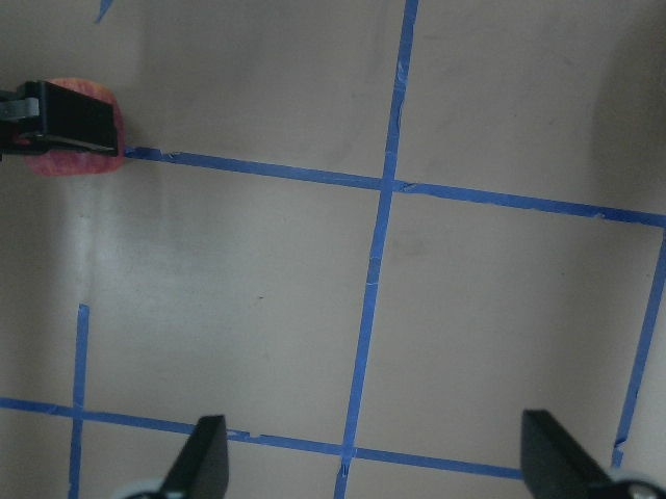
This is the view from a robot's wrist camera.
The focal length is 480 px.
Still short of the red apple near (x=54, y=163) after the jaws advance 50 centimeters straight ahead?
no

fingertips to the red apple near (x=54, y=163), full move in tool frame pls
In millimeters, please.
It's 207 millimeters left, 97 millimeters up and 186 millimeters forward in the gripper's frame.

